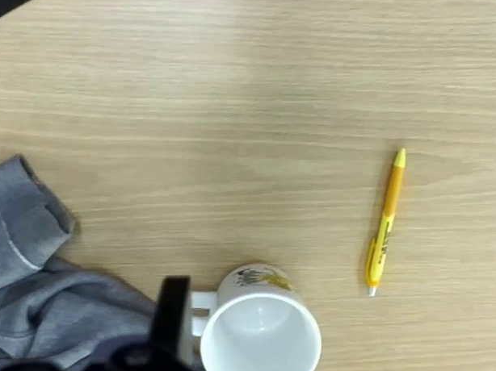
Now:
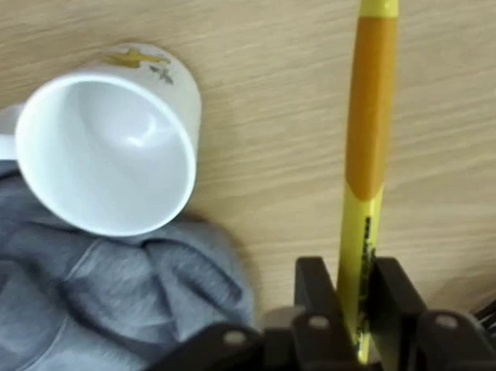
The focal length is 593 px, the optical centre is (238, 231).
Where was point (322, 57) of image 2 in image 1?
[381, 294]
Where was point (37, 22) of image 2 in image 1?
[203, 239]
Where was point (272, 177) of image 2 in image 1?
[327, 366]
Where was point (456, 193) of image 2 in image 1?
out of view
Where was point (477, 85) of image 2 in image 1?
[469, 328]
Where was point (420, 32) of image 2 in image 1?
[442, 291]
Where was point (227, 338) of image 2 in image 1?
on the gripper
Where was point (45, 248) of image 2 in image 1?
out of view
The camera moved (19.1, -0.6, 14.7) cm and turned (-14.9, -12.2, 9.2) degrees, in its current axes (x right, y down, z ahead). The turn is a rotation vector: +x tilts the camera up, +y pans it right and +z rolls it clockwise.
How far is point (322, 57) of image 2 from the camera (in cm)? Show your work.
In image 1: (381, 294)
Lens distortion: small
With the camera's turn undone = (381, 294) rotated by (14.9, 12.2, -9.2) degrees = (523, 101)
Disparity in x = 523 − 322 = 201 px
Pixels from centre = 523 − 238 = 285 px
Depth = (focal length × move right − pixels from centre × move ahead) ÷ disparity = (593 × 19.1 − 285 × 14.7) ÷ 201 = (11326.3 − 4189.5) ÷ 201 = 7136.8 ÷ 201 = 35.5 cm
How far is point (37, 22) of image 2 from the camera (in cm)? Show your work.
In image 1: (203, 239)
Lens distortion: small
With the camera's turn undone = (203, 239) rotated by (14.9, 12.2, -9.2) degrees = (320, 76)
Disparity in x = 320 − 37 = 283 px
Pixels from centre = 320 − 238 = 82 px
Depth = (focal length × move right − pixels from centre × move ahead) ÷ disparity = (593 × 19.1 − 82 × 14.7) ÷ 283 = (11326.3 − 1205.4) ÷ 283 = 10120.9 ÷ 283 = 35.8 cm
